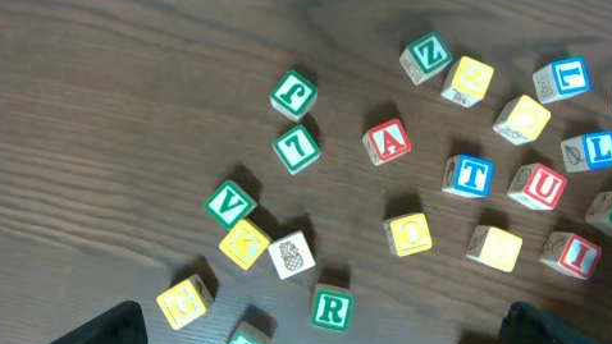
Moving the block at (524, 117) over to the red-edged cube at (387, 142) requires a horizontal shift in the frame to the left.
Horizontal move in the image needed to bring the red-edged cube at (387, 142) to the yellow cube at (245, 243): left.
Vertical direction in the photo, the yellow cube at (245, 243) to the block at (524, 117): up.
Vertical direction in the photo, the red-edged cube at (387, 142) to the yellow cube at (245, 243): down.
